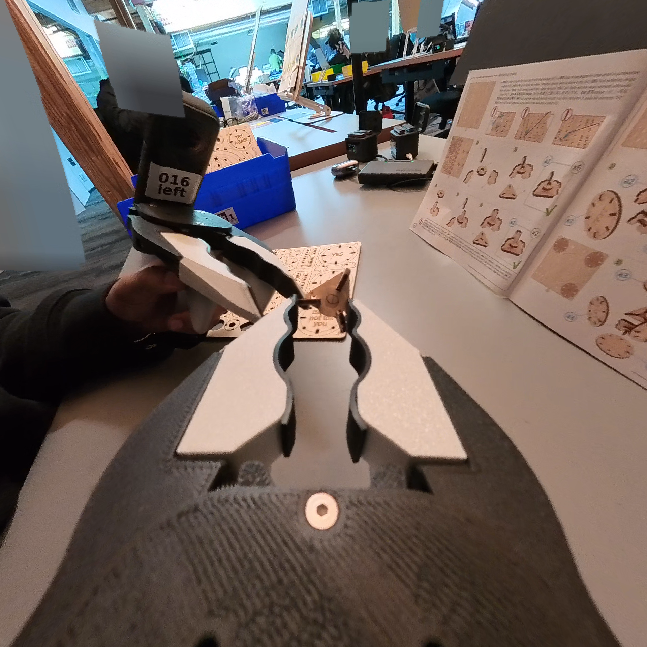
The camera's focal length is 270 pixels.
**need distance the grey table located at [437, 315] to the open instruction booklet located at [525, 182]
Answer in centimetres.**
13.4cm

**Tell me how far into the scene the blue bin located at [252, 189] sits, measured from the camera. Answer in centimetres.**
46.8cm

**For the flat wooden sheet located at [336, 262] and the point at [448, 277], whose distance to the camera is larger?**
the flat wooden sheet located at [336, 262]

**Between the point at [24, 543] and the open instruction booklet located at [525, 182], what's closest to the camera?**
the point at [24, 543]

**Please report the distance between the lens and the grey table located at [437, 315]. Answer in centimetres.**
25.9cm

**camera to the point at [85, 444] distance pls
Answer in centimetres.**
23.0cm

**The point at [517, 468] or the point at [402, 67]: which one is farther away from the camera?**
the point at [402, 67]

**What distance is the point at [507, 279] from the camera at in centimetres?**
25.2cm

